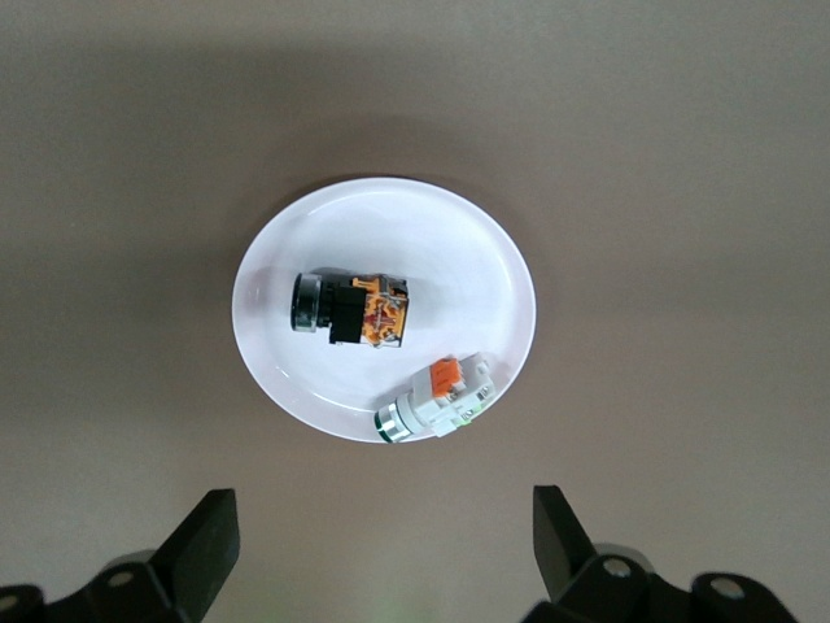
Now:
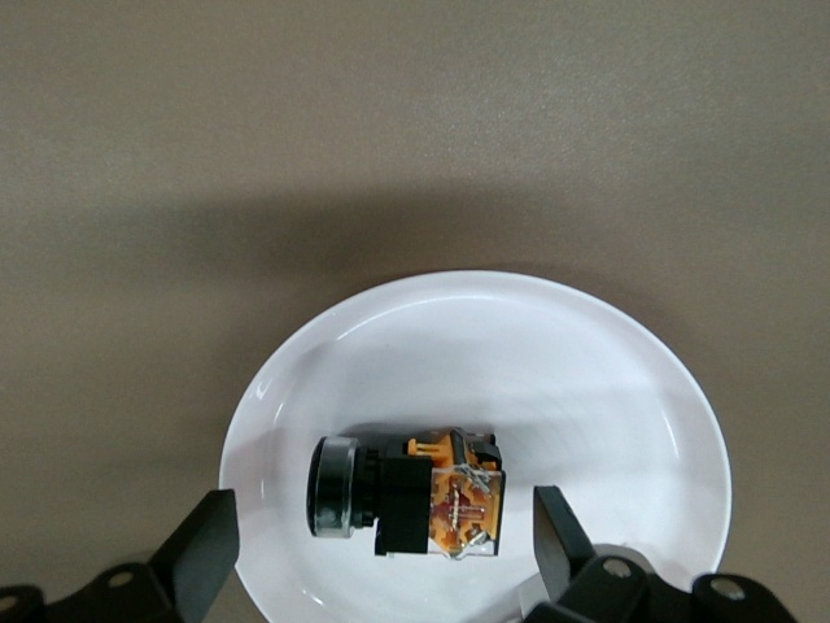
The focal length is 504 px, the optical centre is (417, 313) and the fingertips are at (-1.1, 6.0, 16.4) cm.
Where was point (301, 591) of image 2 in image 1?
[276, 368]
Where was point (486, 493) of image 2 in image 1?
[397, 310]
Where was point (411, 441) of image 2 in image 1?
[355, 279]
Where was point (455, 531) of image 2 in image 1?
[377, 332]
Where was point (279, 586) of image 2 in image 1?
[265, 364]
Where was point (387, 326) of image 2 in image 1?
[344, 206]
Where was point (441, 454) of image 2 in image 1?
[372, 288]
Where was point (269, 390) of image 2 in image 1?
[265, 242]
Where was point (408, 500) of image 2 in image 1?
[351, 311]
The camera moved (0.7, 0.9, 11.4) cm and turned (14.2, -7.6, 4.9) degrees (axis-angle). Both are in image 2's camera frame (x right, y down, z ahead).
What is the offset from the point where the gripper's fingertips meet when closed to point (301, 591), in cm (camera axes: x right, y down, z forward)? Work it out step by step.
Same point in image 1: (276, 368)
Lens distortion: small
Corrected for the turn = (276, 368) rotated by (-14.2, 7.6, -4.9) degrees = (350, 507)
Parallax in y = 507 − 591 = -84 px
Pixels from centre = 507 − 313 = 194 px
Depth = (focal length × move down − pixels from centre × move ahead) ÷ parallax = (504 × 0.9 − 194 × 11.4) ÷ (-84) = (453.6 − 2211.6) ÷ (-84) = -1758 ÷ (-84) = 20.9 cm
Right of the camera = (x − centre x) × depth ÷ focal length = (301 − 417) × 20.9 ÷ 504 = -4.8 cm
Down from the camera = (y − centre y) × depth ÷ focal length = (591 − 313) × 20.9 ÷ 504 = 11.5 cm
From the fingertips = (right, down, depth) − fingertips = (-4.8, 11.5, 20.9) − (-1.1, 6.0, 16.4) = (-3.7, 5.5, 4.5) cm
Between the fingers? no
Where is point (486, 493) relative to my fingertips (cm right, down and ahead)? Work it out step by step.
Same point in image 1: (397, 310)
Lens distortion: small
Corrected for the turn = (397, 310) rotated by (-14.2, 7.6, -4.9) degrees = (470, 436)
Parallax in y = 436 − 493 = -57 px
Pixels from centre = 436 − 313 = 123 px
Depth = (focal length × move down − pixels from centre × move ahead) ÷ parallax = (504 × 0.9 − 123 × 11.4) ÷ (-57) = (453.6 − 1402.2) ÷ (-57) = -948.6 ÷ (-57) = 16.6 cm
Right of the camera = (x − centre x) × depth ÷ focal length = (486 − 417) × 16.6 ÷ 504 = 2.3 cm
Down from the camera = (y − centre y) × depth ÷ focal length = (493 − 313) × 16.6 ÷ 504 = 5.9 cm
From the fingertips = (right, down, depth) − fingertips = (2.3, 5.9, 16.6) − (-1.1, 6.0, 16.4) = (3.4, -0.1, 0.2) cm
Between the fingers? maybe
